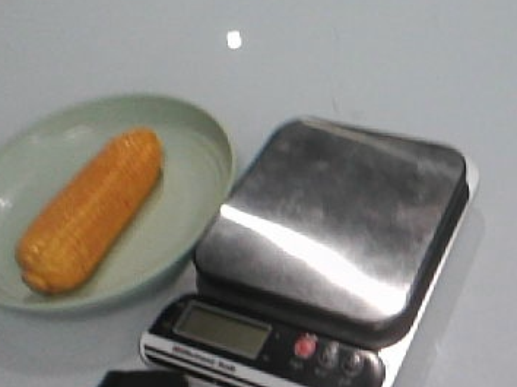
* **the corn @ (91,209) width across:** 5 cm
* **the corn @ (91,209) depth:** 46 cm
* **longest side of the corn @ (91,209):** 13 cm
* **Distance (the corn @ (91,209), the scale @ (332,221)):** 16 cm
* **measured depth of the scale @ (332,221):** 43 cm
